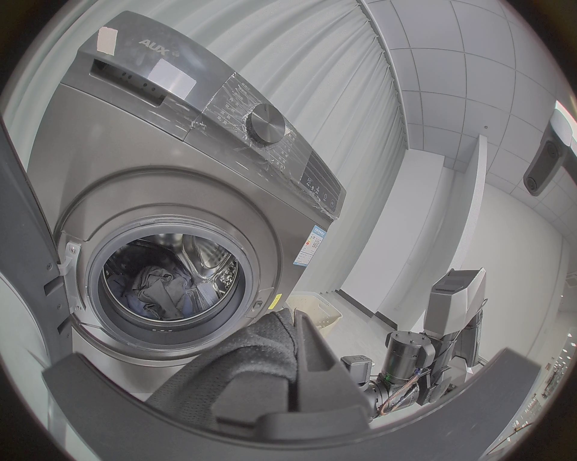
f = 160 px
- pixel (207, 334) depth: 1.0 ft
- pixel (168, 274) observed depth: 1.3 ft
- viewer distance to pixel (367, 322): 5.8 ft
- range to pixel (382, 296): 6.5 ft
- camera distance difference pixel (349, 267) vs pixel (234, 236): 6.4 ft
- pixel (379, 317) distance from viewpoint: 6.6 ft
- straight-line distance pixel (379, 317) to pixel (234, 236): 8.8 ft
